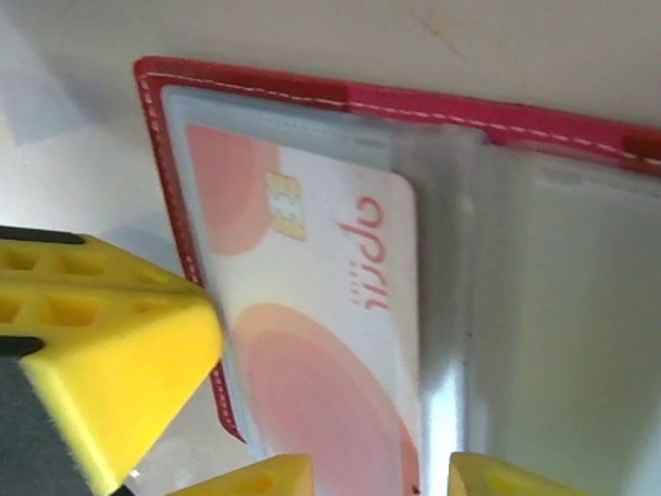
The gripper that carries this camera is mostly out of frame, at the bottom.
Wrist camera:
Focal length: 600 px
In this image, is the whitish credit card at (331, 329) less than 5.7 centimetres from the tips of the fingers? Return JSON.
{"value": true}
